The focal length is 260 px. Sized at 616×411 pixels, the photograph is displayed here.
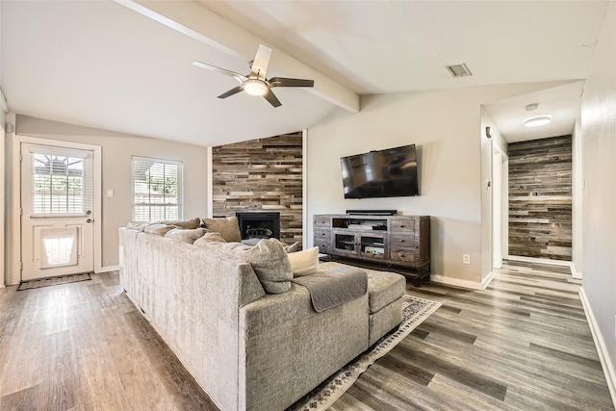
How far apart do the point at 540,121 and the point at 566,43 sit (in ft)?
6.68

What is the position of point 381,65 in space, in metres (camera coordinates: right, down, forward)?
(0.87, -1.64, 3.12)

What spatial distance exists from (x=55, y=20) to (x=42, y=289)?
323cm

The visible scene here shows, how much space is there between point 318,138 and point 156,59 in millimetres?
2963

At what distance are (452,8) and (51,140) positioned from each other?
5.41 metres

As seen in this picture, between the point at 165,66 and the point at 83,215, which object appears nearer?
the point at 165,66

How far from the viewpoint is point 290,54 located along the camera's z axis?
120 inches

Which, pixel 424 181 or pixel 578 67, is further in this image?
pixel 424 181

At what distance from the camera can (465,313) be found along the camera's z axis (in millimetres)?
2645

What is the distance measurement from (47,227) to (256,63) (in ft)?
13.6

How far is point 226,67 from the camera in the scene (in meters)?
3.17

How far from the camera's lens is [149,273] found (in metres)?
2.37

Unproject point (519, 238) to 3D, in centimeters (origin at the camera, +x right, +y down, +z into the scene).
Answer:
(424, 66, 531)

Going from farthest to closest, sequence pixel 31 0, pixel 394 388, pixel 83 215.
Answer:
1. pixel 83 215
2. pixel 31 0
3. pixel 394 388

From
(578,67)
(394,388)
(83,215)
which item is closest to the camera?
(394,388)

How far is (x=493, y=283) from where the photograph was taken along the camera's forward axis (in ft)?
12.0

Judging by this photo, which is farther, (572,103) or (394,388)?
(572,103)

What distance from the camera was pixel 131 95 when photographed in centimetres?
349

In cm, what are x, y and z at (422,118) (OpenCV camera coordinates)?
(165, -125, 382)

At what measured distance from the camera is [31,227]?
3.87 metres

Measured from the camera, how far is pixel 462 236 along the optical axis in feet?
11.5

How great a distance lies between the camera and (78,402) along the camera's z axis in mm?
1473

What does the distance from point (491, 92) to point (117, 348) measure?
4.70 metres
